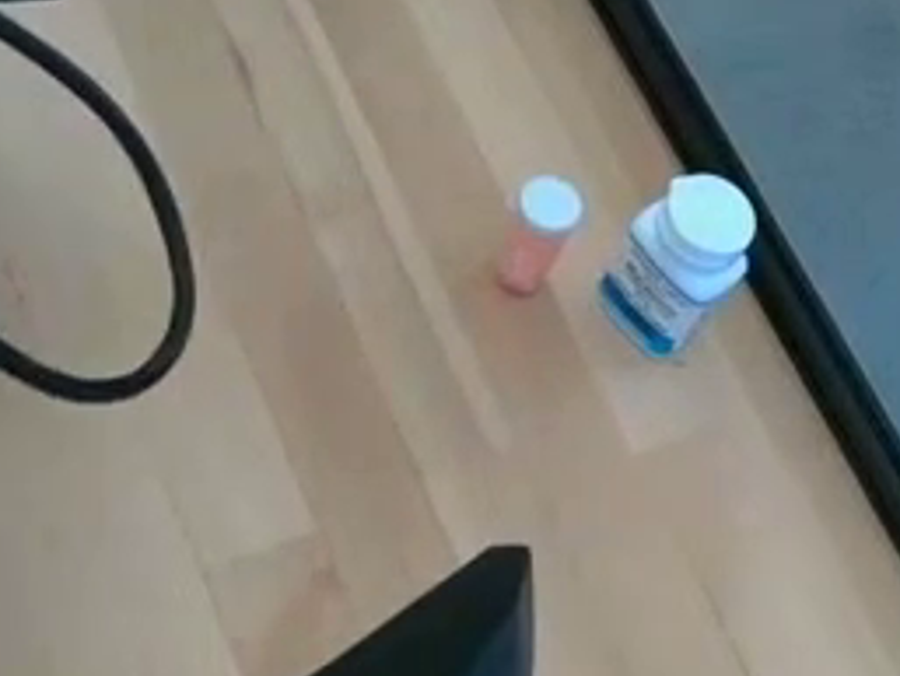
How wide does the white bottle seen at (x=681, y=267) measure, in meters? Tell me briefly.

0.050 meters or so.

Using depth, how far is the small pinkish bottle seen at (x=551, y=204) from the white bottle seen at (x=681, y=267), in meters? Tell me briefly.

Estimated: 0.060 meters.

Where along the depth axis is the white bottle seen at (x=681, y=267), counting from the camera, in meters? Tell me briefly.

Maybe 0.479 meters.

